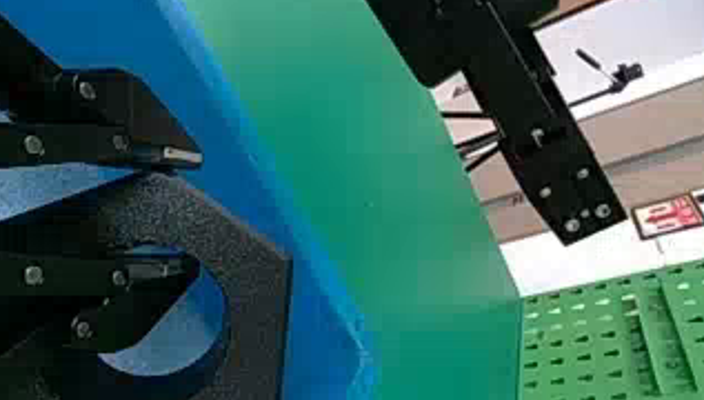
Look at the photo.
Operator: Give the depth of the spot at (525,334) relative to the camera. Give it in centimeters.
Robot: about 98.4 cm
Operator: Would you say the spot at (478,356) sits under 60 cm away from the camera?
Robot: no
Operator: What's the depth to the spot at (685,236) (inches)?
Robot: about 45.8 in
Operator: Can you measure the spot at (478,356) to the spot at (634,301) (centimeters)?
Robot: about 40.2 cm
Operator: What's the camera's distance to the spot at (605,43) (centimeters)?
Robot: about 245.4 cm
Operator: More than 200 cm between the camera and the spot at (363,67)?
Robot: no
